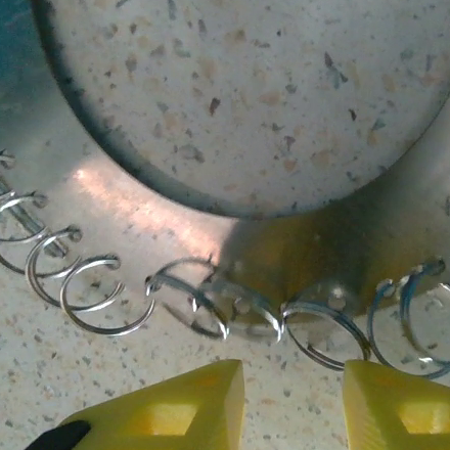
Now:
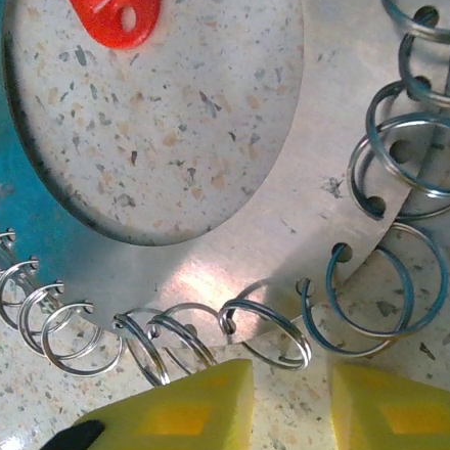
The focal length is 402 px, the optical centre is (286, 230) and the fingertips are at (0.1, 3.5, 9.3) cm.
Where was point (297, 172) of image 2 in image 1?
[415, 179]
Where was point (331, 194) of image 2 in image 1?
[443, 211]
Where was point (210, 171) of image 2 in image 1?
[313, 145]
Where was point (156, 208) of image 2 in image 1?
[232, 170]
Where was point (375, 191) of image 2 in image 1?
out of view
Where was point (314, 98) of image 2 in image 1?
out of view
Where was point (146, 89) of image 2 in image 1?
[252, 28]
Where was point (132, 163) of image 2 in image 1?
[210, 112]
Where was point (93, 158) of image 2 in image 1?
[154, 92]
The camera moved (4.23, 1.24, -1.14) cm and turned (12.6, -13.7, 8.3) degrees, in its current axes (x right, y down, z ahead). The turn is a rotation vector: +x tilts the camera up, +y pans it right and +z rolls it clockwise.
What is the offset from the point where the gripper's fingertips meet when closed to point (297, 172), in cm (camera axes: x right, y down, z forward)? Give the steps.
Match in image 1: (415, 179)
Lens distortion: small
Corrected for the turn = (415, 179) rotated by (-12.6, 13.7, -8.3) degrees = (527, 240)
Disparity in x = 527 - 297 = 230 px
Pixels from centre = 527 - 286 = 241 px
Depth = (focal length × move right - pixels from centre × move ahead) / disparity = (402 × 4.23 - 241 × (-1.14)) / 230 = (1700.46 - (-274.74)) / 230 = 1975.2 / 230 = 8.6 cm
Right of the camera = (x - centre x) × depth / focal length = (297 - 286) × 8.6 / 402 = 0.2 cm
Down from the camera = (y - centre y) × depth / focal length = (172 - 230) × 8.6 / 402 = -1.2 cm
Offset = (right, down, depth) - fingertips = (0.2, -1.2, 8.6) - (0.1, 3.5, 9.3) = (0.1, -4.7, -0.7) cm
Between the fingers? no
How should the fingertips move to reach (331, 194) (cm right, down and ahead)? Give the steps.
Match in image 1: (443, 211)
Lens distortion: small
Corrected for the turn = (443, 211) rotated by (-12.6, 13.7, -8.3) degrees = (571, 270)
Disparity in x = 571 - 331 = 240 px
Pixels from centre = 571 - 286 = 285 px
Depth = (focal length × move right - pixels from centre × move ahead) / disparity = (402 × 4.23 - 285 × (-1.14)) / 240 = (1700.46 - (-324.9)) / 240 = 2025.36 / 240 = 8.4 cm
Right of the camera = (x - centre x) × depth / focal length = (331 - 286) × 8.4 / 402 = 0.9 cm
Down from the camera = (y - centre y) × depth / focal length = (194 - 230) × 8.4 / 402 = -0.8 cm
Offset = (right, down, depth) - fingertips = (0.9, -0.8, 8.4) - (0.1, 3.5, 9.3) = (0.8, -4.3, -0.9) cm
Between the fingers? no
